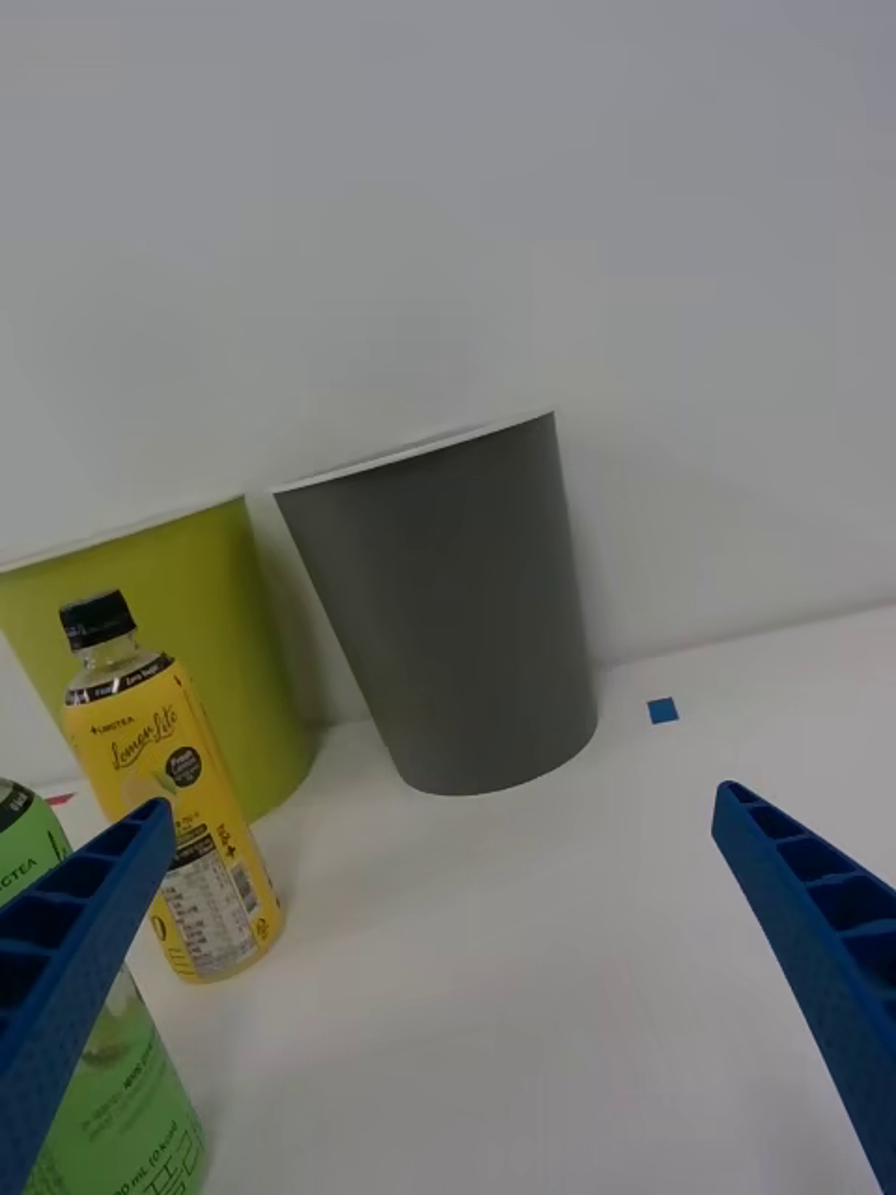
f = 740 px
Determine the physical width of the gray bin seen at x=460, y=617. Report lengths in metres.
Just about 0.168 metres.
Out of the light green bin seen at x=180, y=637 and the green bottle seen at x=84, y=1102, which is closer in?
Should be the green bottle.
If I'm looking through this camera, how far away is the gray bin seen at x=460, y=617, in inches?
Somewhere near 17.7 inches.
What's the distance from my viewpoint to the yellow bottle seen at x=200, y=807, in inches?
14.3 inches, roughly.
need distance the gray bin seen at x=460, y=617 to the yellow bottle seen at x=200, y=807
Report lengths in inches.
Best guess: 7.2 inches.
